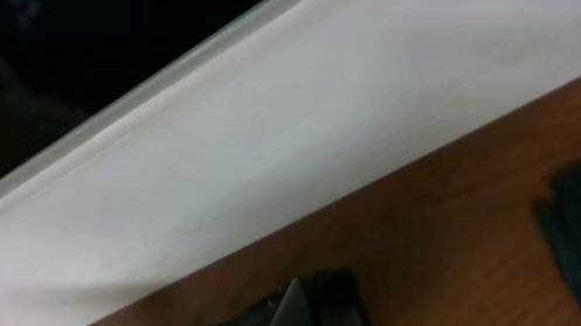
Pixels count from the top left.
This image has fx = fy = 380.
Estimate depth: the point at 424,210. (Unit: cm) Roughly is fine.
The point at 424,210 sits about 62 cm away.
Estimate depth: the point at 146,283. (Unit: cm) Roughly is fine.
The point at 146,283 sits about 82 cm away.
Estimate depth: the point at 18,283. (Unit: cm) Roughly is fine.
The point at 18,283 sits about 74 cm away.
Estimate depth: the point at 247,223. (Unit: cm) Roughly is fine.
The point at 247,223 sits about 73 cm away.
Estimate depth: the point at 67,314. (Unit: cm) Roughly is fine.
The point at 67,314 sits about 85 cm away.
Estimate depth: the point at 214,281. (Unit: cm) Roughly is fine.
The point at 214,281 sits about 78 cm away.
